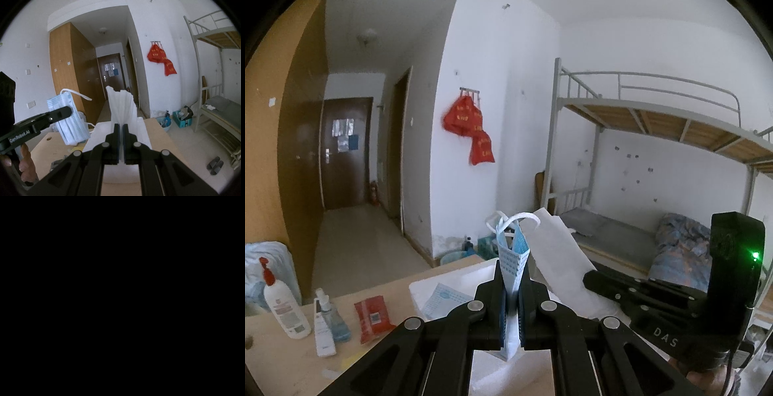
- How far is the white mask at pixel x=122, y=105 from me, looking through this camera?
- 0.5 ft
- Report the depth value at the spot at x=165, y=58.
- 4.2 ft
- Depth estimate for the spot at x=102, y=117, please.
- 8.2 ft
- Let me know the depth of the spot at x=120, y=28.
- 7.0 ft
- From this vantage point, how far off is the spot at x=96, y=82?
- 10.0 ft
